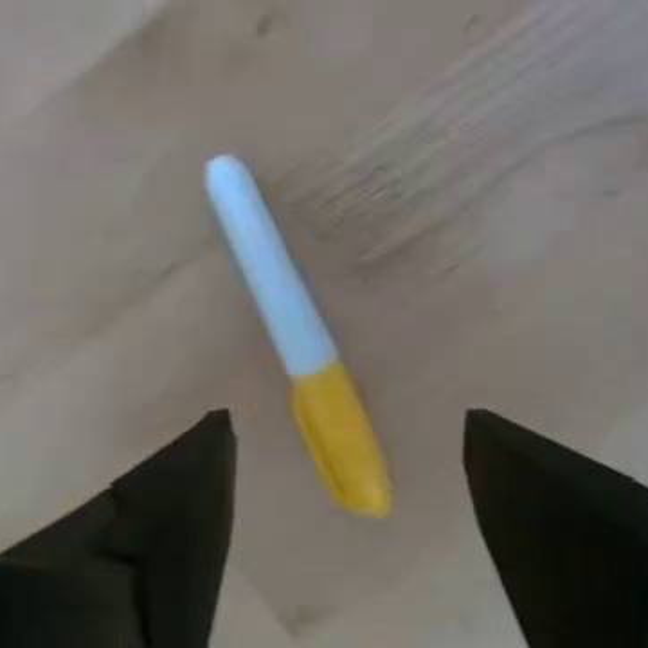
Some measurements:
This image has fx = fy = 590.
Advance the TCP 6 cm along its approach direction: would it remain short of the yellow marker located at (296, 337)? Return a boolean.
false
